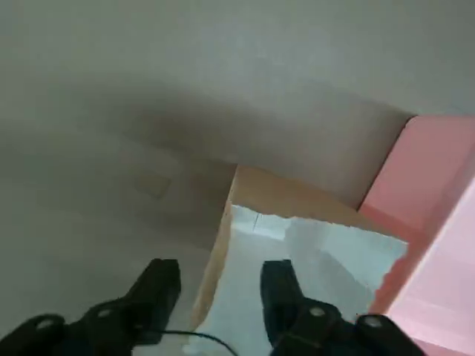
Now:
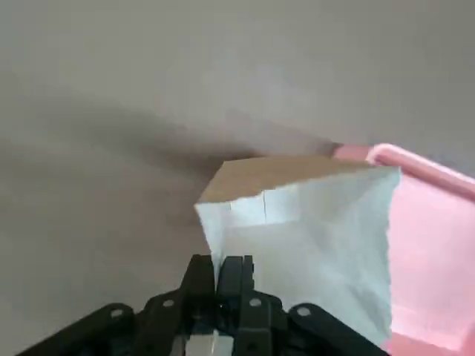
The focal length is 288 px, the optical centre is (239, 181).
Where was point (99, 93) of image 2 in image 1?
[65, 36]
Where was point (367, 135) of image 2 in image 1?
[451, 101]
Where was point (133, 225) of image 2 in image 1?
[125, 224]
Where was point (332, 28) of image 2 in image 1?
out of view
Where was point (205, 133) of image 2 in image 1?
[223, 97]
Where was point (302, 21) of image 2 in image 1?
out of view
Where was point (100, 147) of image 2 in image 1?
[73, 119]
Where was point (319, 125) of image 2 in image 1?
[385, 87]
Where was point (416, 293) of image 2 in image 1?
out of view
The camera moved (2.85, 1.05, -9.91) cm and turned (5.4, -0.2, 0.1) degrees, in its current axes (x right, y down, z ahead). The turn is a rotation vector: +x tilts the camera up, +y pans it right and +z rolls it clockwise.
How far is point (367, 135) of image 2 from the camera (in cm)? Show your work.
In image 1: (451, 101)
Lens distortion: small
Without the rotation = (451, 101) rotated by (-5.4, 0.2, -0.1) degrees = (448, 129)
Shift in x = 448 - 367 = 81 px
Pixels from centre = 448 - 239 = 209 px
Depth = (focal length * move right - pixels from centre * move ahead) / shift = (288 * 2.85 - 209 * (-9.91)) / 81 = (820.8 - (-2071.19)) / 81 = 2891.99 / 81 = 35.7 cm
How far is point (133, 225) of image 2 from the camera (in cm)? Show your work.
In image 1: (125, 224)
Lens distortion: small
Without the rotation = (125, 224) rotated by (-5.4, 0.2, -0.1) degrees = (124, 252)
Shift in y = 252 - 225 = 27 px
Pixels from centre = 252 - 181 = 71 px
Depth = (focal length * move down - pixels from centre * move ahead) / shift = (288 * 1.05 - 71 * (-9.91)) / 27 = (302.4 - (-703.61)) / 27 = 1006.01 / 27 = 37.3 cm
